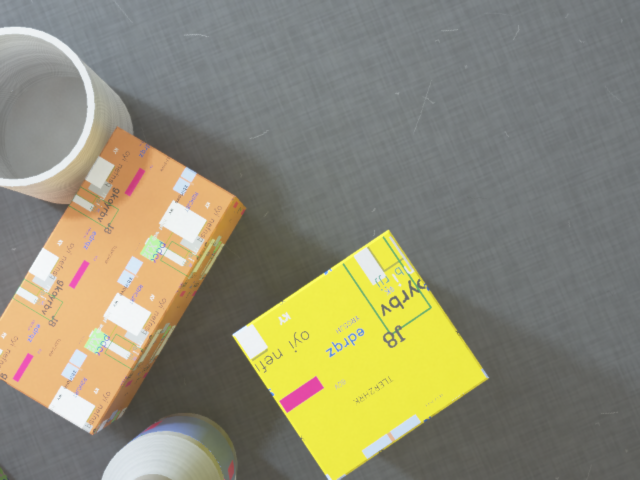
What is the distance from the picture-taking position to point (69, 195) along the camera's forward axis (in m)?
0.54

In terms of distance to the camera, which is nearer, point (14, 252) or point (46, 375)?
point (46, 375)

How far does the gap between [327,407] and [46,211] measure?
0.830 ft

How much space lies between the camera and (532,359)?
0.57m

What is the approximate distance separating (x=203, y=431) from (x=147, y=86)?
19.1 cm

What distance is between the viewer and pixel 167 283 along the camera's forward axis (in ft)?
1.64

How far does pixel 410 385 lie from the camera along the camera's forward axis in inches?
15.32

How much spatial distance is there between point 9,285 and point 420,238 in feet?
0.74

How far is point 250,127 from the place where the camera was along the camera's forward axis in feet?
1.90

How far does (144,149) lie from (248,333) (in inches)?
5.82

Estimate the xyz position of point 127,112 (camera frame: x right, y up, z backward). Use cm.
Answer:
(-10.4, 6.9, -57.3)

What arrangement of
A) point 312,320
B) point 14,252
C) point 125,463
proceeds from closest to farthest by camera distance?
point 312,320
point 125,463
point 14,252

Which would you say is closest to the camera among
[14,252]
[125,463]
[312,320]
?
[312,320]

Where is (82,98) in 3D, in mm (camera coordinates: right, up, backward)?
(-129, 77, -574)

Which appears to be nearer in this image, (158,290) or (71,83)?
(158,290)

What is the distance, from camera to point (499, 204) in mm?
576

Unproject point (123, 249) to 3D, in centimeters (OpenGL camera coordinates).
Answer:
(-9.3, -0.4, -50.0)

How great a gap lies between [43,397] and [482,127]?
0.886 feet

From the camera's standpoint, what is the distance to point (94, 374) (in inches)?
19.57

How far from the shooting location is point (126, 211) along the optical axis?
1.642 feet

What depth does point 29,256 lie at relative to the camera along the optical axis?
1.885 ft

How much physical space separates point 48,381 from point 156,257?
0.08 meters
